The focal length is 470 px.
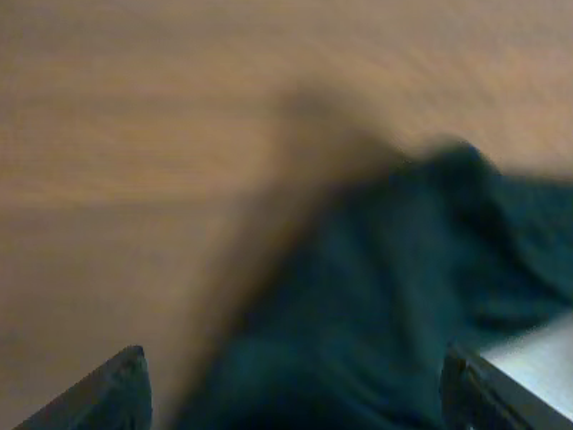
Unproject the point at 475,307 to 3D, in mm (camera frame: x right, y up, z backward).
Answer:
(108, -53, -263)

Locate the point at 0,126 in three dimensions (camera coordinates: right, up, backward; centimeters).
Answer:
(-13.8, 4.3, -22.5)

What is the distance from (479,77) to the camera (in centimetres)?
27.2

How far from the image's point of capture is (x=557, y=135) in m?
0.28

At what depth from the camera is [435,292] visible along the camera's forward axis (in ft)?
0.84

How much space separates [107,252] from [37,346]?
0.06 m

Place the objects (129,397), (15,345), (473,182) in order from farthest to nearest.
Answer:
(473,182) > (15,345) > (129,397)

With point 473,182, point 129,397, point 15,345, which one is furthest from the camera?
point 473,182

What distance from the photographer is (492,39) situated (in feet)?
0.90

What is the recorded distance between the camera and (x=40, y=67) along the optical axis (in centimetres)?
22.9

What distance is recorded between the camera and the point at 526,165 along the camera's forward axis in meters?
0.28

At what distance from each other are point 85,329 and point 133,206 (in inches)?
2.53

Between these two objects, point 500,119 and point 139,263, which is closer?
point 139,263

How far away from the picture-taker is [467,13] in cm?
27.2

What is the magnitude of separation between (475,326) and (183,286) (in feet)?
0.54

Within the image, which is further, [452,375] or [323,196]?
[323,196]

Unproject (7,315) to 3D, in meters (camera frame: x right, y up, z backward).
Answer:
(-0.133, -0.048, -0.224)

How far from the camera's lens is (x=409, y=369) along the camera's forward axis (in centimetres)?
25.0

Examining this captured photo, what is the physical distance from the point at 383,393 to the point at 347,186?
11.2cm

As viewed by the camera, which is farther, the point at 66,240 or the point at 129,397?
the point at 66,240

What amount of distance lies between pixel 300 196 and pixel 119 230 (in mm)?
94

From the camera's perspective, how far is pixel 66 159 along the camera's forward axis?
23.0cm

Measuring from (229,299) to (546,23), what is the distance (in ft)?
0.84
